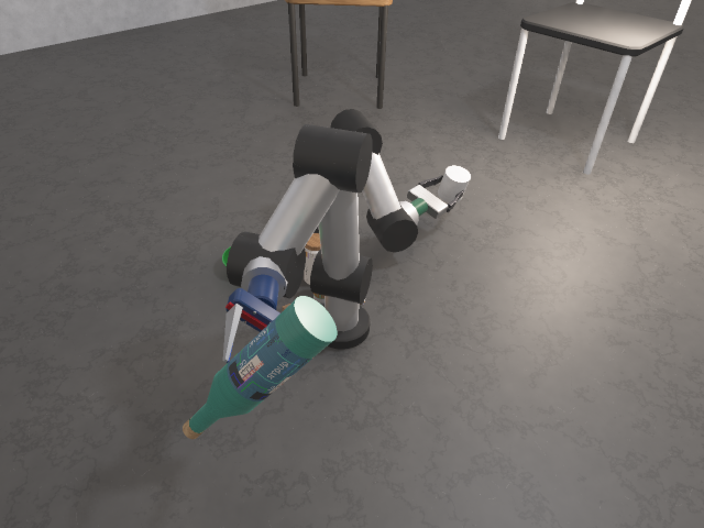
Of the mug at pixel column 453, row 183 and the spot at pixel column 593, row 420, the one farther from the camera is the mug at pixel column 453, row 183.
The distance between the camera and the spot at pixel column 231, row 317 comes out to 0.82 m.
The z-distance from the camera to the bottle at pixel column 265, row 363 is 0.70 m.
